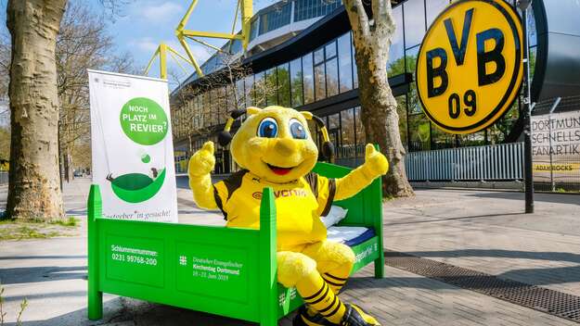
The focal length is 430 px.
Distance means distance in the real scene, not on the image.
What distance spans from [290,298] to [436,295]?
173 centimetres

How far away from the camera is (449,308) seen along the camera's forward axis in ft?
11.7

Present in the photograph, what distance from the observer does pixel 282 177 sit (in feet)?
11.0

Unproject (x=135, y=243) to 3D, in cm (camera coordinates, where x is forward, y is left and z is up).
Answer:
(333, 121, -63)

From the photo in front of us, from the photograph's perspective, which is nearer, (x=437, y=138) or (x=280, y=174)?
(x=280, y=174)

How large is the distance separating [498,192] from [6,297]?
1363 centimetres

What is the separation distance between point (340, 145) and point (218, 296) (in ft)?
81.6

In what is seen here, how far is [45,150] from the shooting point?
942 cm

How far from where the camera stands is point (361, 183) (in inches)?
149

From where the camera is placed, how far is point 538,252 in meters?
5.45

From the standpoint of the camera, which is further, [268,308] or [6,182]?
[6,182]

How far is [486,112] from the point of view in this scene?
1617cm

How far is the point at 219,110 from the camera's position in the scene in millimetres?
32469

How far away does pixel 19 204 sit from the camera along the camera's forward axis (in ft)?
30.2

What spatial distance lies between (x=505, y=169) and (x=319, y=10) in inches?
1309

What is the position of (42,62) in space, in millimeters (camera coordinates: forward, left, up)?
(9359, 5447, 2214)

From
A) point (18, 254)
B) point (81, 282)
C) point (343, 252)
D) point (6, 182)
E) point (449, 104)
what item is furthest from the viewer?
point (6, 182)

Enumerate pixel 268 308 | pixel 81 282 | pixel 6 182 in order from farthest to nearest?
pixel 6 182 > pixel 81 282 > pixel 268 308

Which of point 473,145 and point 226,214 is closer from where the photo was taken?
point 226,214

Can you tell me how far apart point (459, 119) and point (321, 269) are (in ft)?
52.1

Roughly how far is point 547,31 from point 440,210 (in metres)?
8.60

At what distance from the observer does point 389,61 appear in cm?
2284

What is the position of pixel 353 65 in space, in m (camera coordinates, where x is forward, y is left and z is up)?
(25.94, -3.84, 5.96)
